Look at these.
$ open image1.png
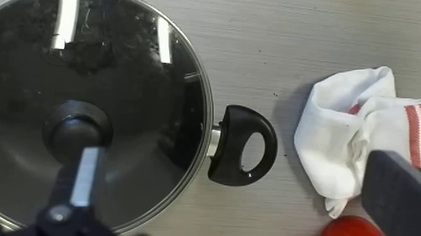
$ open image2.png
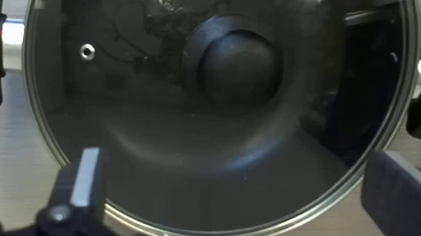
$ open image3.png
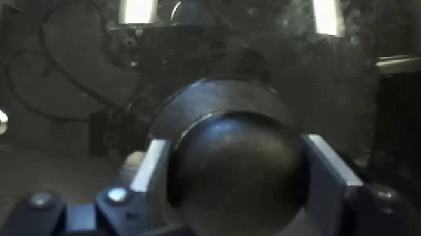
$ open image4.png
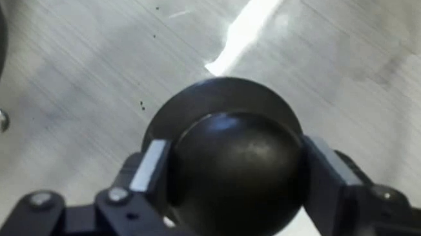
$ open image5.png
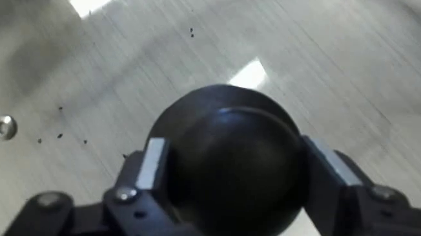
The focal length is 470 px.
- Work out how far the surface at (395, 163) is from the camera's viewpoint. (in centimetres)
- I'd estimate 24.9 centimeters.
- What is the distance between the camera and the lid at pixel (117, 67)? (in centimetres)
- 29.7 centimeters.
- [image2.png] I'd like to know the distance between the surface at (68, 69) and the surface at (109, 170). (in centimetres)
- 7.5 centimeters
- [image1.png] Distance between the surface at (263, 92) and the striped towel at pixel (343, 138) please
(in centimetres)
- Estimated: 10.2 centimeters.
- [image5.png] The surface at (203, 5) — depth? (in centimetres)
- It's about 28.3 centimeters away.
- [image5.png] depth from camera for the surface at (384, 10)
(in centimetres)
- It's roughly 25.6 centimeters from the lens.
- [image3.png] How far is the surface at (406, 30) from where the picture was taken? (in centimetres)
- Roughly 20.0 centimeters from the viewpoint.
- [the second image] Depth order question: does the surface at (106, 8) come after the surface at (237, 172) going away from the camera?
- No
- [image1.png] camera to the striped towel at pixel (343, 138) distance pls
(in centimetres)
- Maybe 56.4 centimeters.
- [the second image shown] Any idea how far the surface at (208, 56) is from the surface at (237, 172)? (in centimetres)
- 11.8 centimeters or so.
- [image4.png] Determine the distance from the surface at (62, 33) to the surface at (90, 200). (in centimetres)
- Looks like 11.0 centimeters.
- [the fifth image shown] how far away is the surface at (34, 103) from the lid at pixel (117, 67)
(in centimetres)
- My estimate is 6.7 centimeters.
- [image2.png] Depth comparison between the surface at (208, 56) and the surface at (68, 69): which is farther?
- The more distant is the surface at (68, 69).
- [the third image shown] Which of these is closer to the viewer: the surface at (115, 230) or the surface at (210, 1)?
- Pretty sure it's the surface at (115, 230).
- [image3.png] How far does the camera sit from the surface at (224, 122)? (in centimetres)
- The surface at (224, 122) sits about 15.4 centimeters away.
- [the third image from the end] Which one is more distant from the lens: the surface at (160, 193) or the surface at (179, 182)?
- The surface at (179, 182), I'd say.
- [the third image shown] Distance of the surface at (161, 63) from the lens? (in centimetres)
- Estimated at 18.4 centimeters.
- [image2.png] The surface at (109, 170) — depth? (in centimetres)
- Roughly 31.8 centimeters from the viewpoint.
